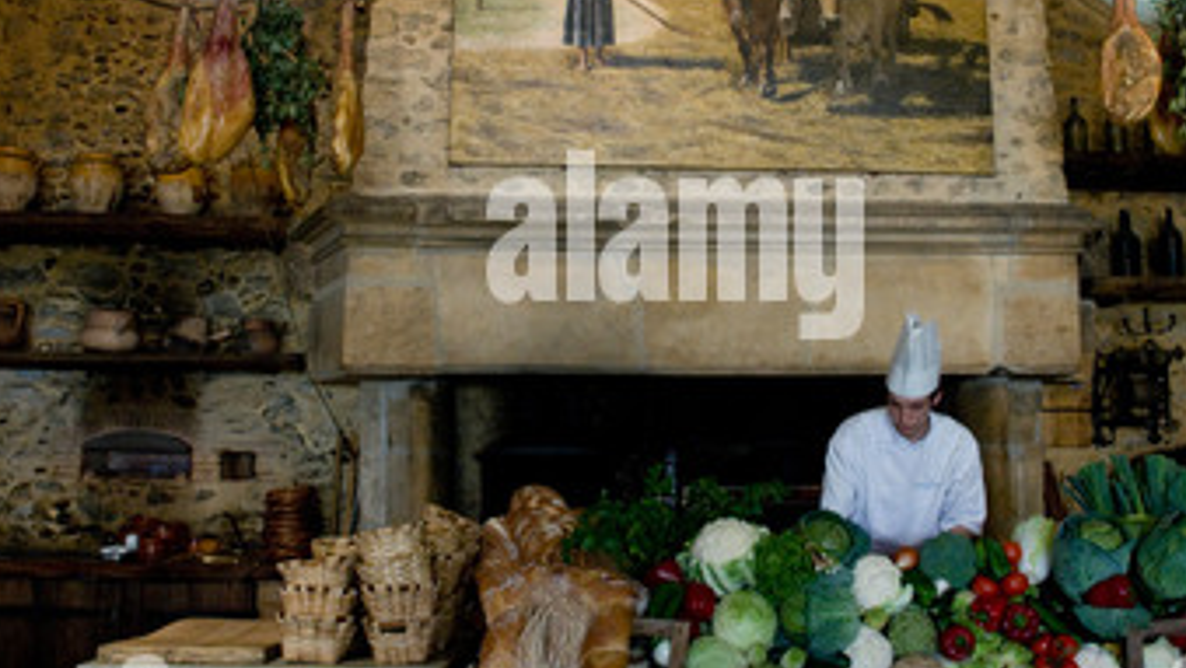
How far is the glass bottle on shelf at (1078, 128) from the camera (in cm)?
612.3
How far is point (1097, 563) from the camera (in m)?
2.443
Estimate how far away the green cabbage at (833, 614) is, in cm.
231.4
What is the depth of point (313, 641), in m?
2.594
